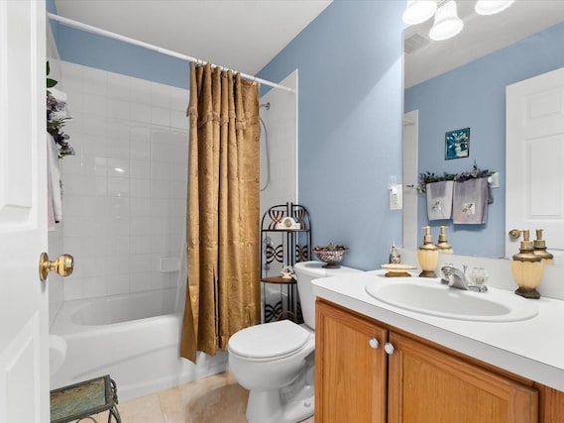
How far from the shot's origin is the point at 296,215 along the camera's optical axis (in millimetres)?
2157

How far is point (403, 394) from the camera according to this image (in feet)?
2.56

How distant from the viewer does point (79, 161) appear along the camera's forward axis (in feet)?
7.46

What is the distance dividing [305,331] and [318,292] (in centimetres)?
54

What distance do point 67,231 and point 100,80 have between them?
48.0 inches

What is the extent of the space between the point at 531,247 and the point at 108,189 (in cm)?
268

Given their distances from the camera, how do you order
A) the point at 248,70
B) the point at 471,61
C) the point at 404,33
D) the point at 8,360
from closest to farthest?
the point at 8,360 → the point at 471,61 → the point at 404,33 → the point at 248,70

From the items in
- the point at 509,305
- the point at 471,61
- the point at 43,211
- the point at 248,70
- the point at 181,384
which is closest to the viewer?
the point at 43,211

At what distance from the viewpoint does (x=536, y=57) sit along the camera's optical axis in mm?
965

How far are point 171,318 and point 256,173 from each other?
1.12m

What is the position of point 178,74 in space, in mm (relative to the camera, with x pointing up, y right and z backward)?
(1259, -946, -2671)

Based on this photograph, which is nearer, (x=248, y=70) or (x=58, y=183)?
(x=58, y=183)

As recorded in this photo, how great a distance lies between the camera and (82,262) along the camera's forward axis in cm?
226

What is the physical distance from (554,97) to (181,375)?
2298 millimetres

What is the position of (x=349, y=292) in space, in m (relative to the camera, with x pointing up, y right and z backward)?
(-0.28, 0.24, -1.00)

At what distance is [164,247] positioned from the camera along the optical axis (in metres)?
2.62

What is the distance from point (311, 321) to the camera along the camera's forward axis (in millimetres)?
1678

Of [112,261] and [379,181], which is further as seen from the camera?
[112,261]

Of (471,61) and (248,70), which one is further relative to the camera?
(248,70)

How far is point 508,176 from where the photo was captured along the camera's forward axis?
1.02 metres

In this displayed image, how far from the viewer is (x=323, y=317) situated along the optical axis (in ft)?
3.60

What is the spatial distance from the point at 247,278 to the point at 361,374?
123cm

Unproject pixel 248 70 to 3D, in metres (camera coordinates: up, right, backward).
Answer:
(1.35, -0.32, -2.78)
